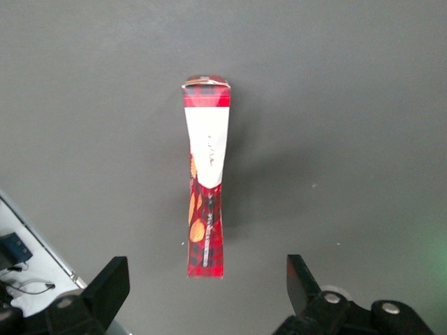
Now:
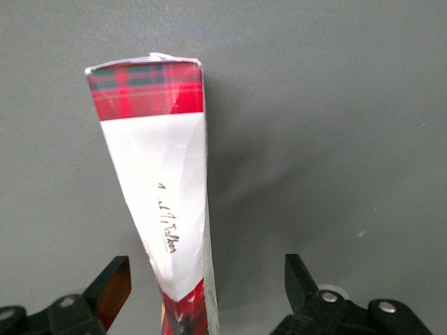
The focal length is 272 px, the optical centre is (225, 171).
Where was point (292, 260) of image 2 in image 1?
on the gripper
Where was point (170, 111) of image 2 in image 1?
[215, 105]
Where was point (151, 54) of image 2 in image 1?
[195, 65]
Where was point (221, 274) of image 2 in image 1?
[224, 204]
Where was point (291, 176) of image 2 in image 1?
[272, 145]
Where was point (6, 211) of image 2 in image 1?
[98, 153]
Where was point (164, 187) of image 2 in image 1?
[210, 137]
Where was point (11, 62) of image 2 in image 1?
[115, 64]
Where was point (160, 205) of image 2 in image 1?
[208, 144]
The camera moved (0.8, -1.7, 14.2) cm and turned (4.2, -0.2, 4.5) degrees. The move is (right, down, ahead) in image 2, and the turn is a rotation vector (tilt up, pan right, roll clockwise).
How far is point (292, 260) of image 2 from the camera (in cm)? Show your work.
Match in image 1: it moves with the camera, so can't triangulate
Estimated depth ≈ 13.6 cm
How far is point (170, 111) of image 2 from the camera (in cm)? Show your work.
Match in image 1: (215, 105)
Lens distortion: small
Corrected for the turn = (215, 105) rotated by (-4.2, 0.2, -4.5) degrees = (212, 127)
Parallax in x = 212 - 170 = 42 px
Pixels from centre = 212 - 225 = -13 px
Depth = (focal length · move right - pixels from centre · move ahead) / parallax = (272 · 0.8 - (-13) · 14.2) / 42 = (217.6 - (-184.6)) / 42 = 402.2 / 42 = 9.6 cm
